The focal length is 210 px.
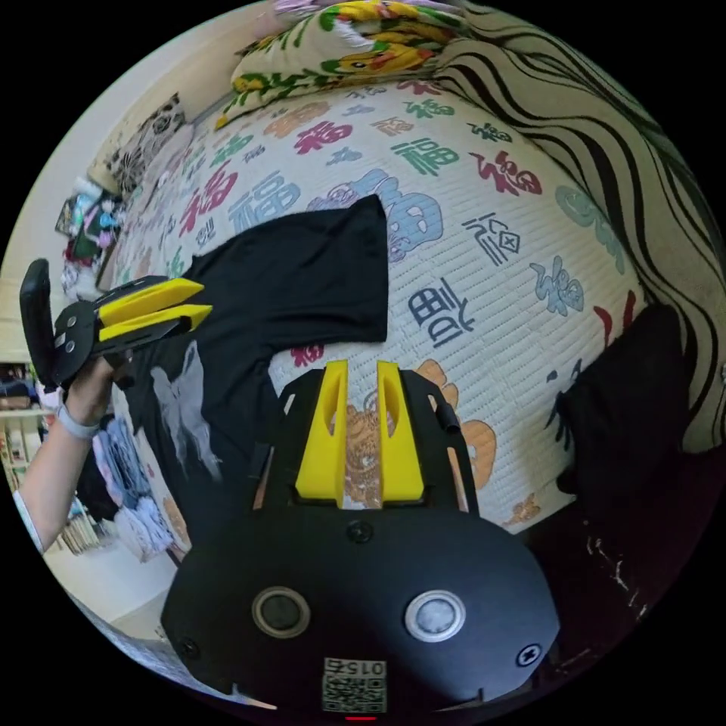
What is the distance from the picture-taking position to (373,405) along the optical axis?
0.22 metres

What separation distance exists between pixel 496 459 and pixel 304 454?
211 mm

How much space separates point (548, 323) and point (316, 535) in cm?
26.9

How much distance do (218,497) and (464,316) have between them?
0.46 meters

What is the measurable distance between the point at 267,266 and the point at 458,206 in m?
0.25

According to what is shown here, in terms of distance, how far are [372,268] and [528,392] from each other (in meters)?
0.21

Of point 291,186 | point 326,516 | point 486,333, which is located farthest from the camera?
point 291,186

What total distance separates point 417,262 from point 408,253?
15mm

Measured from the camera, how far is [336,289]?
0.727 ft

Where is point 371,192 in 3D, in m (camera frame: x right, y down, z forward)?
(0.009, -0.227, 0.219)

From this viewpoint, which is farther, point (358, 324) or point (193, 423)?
point (193, 423)

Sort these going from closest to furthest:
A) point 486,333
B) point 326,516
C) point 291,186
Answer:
point 326,516
point 486,333
point 291,186

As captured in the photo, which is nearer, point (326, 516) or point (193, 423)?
point (326, 516)

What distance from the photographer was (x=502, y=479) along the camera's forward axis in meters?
0.19

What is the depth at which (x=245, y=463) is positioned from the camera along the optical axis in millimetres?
254

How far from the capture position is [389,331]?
215mm

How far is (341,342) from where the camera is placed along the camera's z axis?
0.739 ft

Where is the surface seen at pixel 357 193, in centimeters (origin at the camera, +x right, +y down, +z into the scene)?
(-1.0, -22.9, 22.2)

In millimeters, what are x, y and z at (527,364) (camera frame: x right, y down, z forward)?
(170, -5, 184)

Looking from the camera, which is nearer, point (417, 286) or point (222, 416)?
point (417, 286)

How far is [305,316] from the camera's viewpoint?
9.08 inches

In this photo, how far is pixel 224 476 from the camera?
26.7 centimetres

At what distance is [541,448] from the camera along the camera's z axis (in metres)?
0.18
